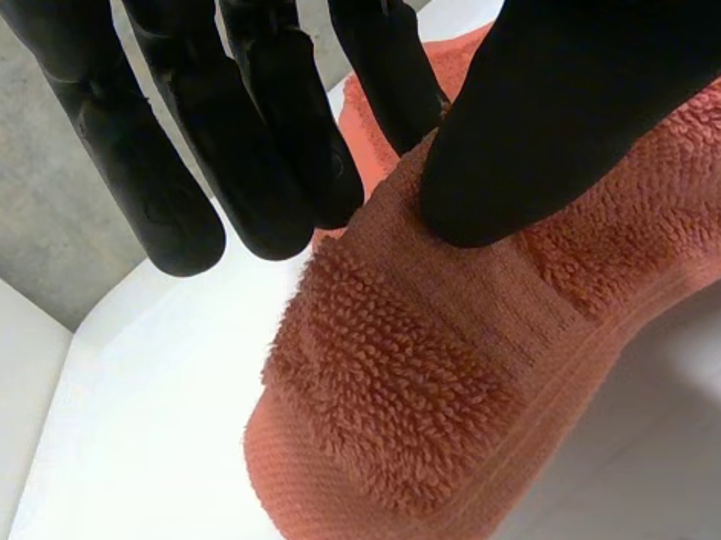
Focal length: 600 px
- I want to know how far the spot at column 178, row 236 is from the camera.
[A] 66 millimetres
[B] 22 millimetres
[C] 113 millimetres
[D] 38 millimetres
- C
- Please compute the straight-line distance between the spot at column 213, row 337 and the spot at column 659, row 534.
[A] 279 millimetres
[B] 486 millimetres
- A
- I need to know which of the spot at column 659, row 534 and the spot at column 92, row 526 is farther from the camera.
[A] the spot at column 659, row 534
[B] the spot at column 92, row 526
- B
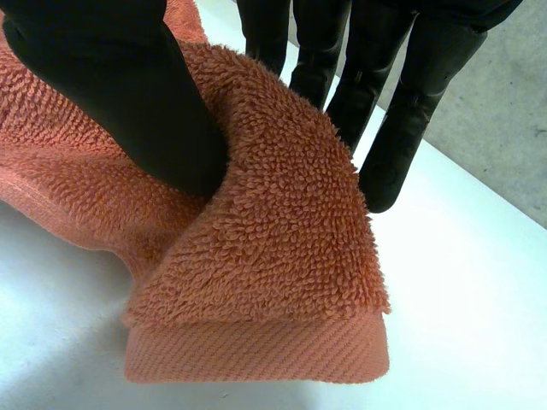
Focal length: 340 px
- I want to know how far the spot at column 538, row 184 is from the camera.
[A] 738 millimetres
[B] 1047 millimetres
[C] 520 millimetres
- C
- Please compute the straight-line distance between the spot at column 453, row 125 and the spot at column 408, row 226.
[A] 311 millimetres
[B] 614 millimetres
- A
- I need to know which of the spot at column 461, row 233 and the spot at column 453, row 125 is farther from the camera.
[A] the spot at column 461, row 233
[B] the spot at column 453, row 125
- B
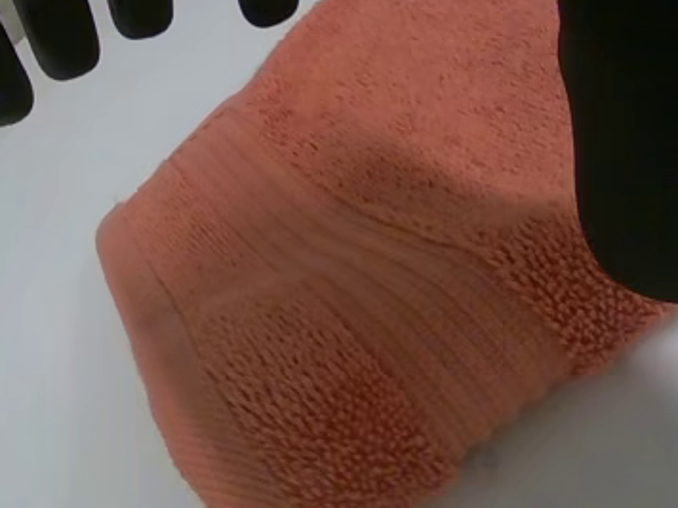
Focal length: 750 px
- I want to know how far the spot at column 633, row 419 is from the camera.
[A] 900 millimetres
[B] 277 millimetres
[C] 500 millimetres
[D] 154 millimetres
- D
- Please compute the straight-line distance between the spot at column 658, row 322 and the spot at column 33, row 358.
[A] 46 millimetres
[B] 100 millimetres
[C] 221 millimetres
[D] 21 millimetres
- C
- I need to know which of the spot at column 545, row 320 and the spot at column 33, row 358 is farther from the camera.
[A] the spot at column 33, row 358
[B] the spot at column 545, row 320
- A
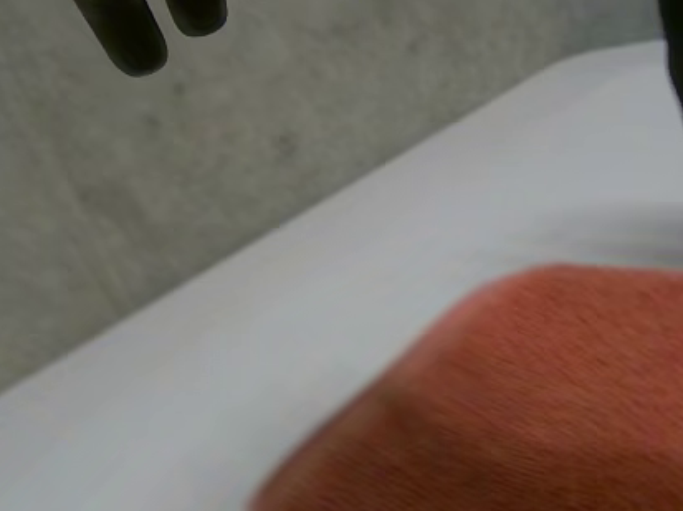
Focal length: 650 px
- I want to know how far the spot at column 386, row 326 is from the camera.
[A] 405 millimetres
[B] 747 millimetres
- A
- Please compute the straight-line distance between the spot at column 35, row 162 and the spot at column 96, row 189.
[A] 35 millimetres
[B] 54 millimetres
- B
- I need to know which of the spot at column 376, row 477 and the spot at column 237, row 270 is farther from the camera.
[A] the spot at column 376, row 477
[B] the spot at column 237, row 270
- B
